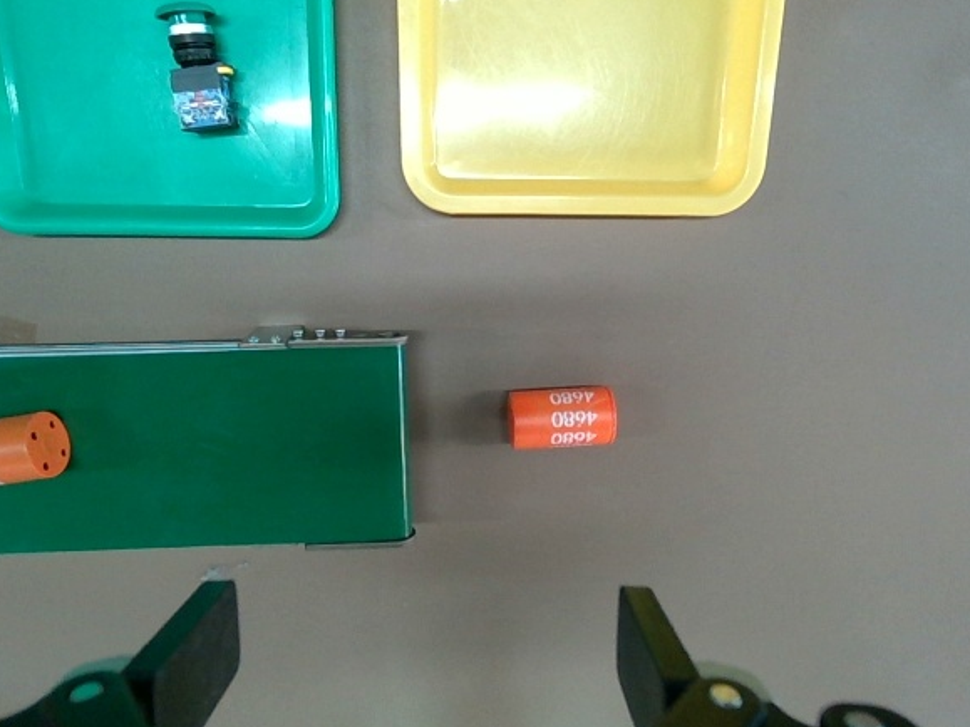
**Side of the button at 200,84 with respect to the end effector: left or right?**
Left, no doubt.

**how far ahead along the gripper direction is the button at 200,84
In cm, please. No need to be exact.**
The button at 200,84: 30 centimetres.

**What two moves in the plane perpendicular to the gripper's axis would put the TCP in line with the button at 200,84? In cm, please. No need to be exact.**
Go 17 centimetres to the left and 22 centimetres up.

